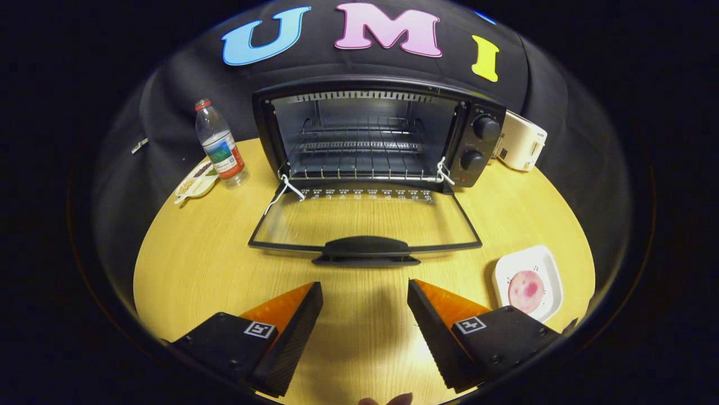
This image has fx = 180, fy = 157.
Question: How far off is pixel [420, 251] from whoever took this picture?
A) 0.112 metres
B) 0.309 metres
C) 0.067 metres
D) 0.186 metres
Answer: D

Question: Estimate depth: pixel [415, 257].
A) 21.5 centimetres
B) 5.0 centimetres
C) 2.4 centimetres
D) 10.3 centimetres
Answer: A

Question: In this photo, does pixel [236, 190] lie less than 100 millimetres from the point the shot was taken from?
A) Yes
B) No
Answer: B

